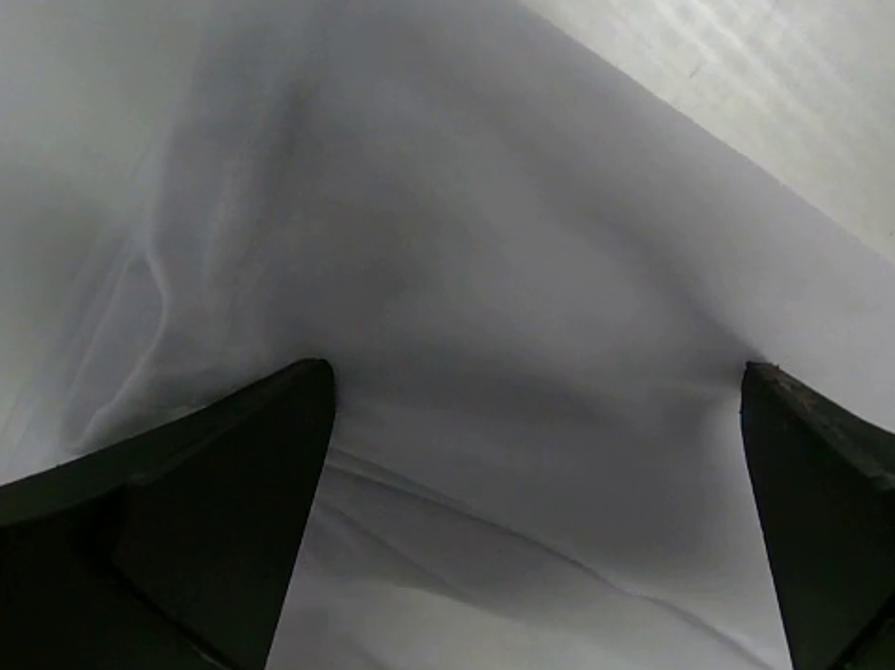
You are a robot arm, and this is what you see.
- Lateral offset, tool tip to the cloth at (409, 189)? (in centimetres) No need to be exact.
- 2 centimetres left, more or less.
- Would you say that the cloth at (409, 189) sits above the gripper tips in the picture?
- Yes.
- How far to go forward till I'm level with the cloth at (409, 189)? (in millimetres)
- I'd say 20 millimetres.
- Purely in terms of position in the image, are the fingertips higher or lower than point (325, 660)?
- The fingertips are higher in the image.
